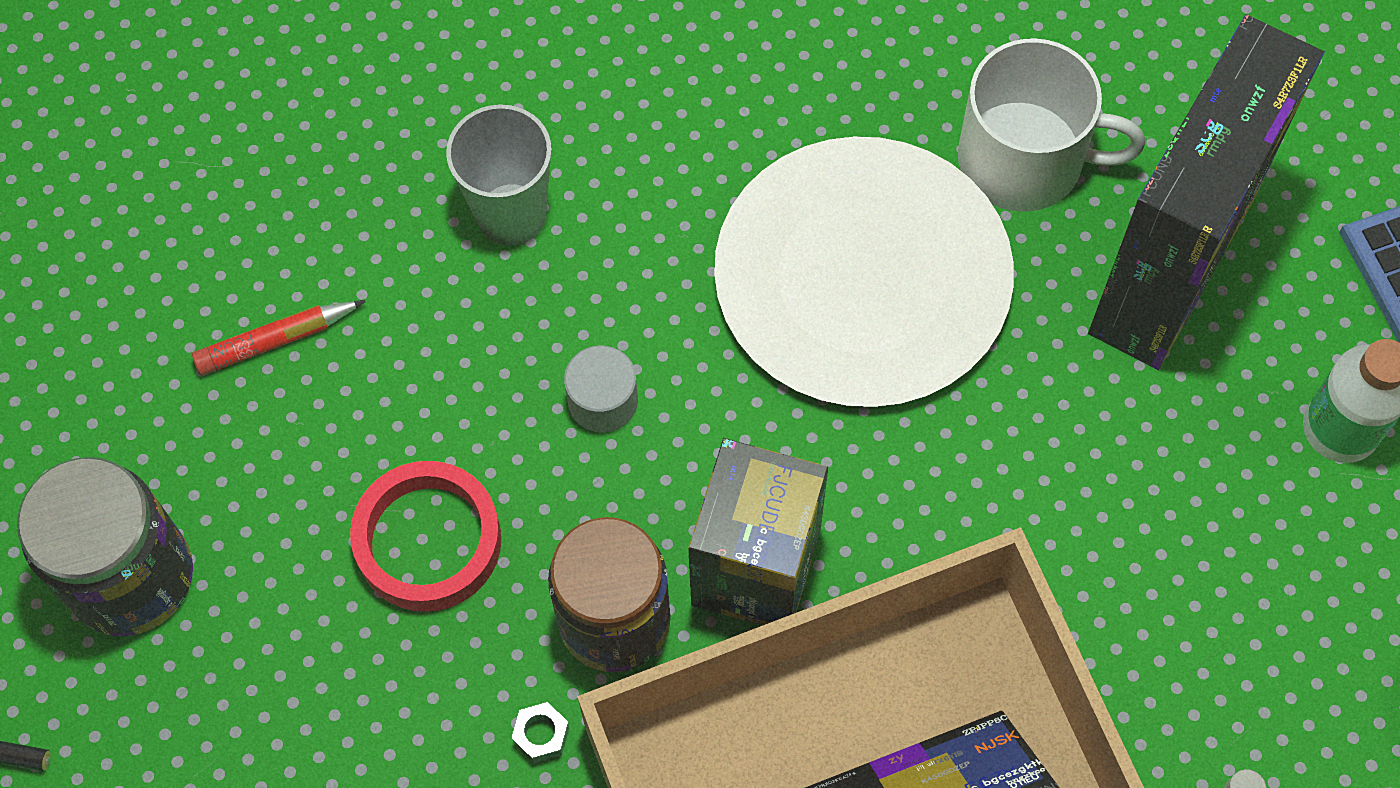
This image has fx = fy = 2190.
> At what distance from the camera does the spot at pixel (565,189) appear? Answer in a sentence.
In this image, the depth of the spot at pixel (565,189) is roughly 157 centimeters.
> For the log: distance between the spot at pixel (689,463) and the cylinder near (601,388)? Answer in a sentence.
A string stretched from the spot at pixel (689,463) to the cylinder near (601,388) would measure 8 centimeters.
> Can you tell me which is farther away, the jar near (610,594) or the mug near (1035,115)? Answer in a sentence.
Comparing the jar near (610,594) with the mug near (1035,115), the object at greater depth is the mug.
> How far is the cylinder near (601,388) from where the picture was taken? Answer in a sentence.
The estimated depth of the cylinder near (601,388) from the camera is 146 centimeters.
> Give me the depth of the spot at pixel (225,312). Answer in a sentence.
The camera is separated from the spot at pixel (225,312) by 153 centimeters.
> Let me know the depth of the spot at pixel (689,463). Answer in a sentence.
Measured from the camera, the spot at pixel (689,463) is 149 centimeters away.
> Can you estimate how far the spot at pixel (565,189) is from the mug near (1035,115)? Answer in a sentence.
The distance separating the mug near (1035,115) and the spot at pixel (565,189) is roughly 34 centimeters.
